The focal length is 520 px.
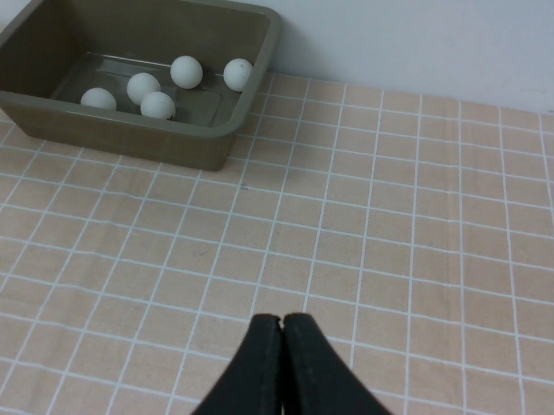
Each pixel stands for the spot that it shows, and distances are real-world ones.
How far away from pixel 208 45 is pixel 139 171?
196 millimetres

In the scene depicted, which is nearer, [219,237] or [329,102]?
[219,237]

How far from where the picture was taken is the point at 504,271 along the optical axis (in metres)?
0.515

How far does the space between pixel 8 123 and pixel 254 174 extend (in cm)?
30.9

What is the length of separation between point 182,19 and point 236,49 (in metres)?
0.075

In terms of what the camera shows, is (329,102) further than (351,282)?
Yes

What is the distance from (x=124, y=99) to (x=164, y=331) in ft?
1.071

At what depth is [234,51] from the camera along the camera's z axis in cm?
66.4

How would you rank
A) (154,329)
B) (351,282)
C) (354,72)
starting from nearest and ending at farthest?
(154,329) → (351,282) → (354,72)

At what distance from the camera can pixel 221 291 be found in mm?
496

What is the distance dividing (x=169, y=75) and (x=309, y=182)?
25.4 cm

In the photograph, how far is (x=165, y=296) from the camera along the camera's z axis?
492 millimetres

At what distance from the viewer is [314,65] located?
682mm

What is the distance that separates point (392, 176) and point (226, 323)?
0.823 ft

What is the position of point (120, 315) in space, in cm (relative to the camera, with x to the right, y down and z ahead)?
(-14.5, 10.0, 47.9)

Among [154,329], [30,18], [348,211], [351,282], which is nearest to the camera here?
[154,329]

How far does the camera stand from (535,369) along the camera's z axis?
0.455 metres

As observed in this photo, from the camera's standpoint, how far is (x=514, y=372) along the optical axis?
45.3cm

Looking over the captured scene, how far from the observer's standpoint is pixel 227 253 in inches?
20.56

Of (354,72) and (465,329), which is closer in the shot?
(465,329)

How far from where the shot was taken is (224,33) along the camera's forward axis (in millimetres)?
649

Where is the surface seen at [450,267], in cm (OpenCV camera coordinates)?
(17.0, 5.9, 51.7)

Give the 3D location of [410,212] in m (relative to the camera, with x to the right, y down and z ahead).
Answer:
(0.141, 0.006, 0.558)
